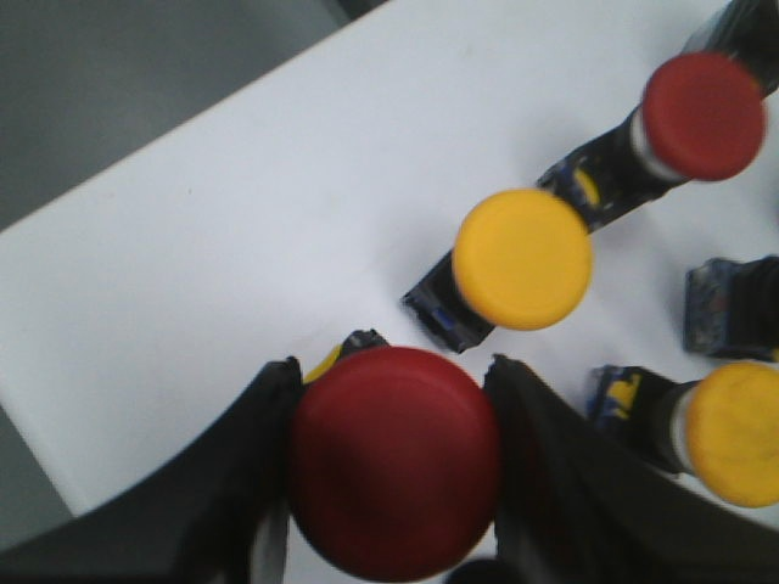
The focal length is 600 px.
To slide the yellow button located at x=523, y=250 horizontally in the image until it touches the red button located at x=396, y=450, which way does the yellow button located at x=523, y=250 move, right or left? -> Left.
If the arm drove the camera straight at either of the yellow button located at x=523, y=250 or the red button located at x=396, y=450 at the same speed, which would leave more time to stop before impact? -> The yellow button.
After exchanging the positions of the yellow button located at x=523, y=250 and the red button located at x=396, y=450, would the camera see the red button located at x=396, y=450 as the more distant of the two? -> Yes.
To push the red button located at x=396, y=450 away from the yellow button located at x=523, y=250, should I put my hand on the right or left side of the red button located at x=396, y=450, as seen from the camera? -> Right.
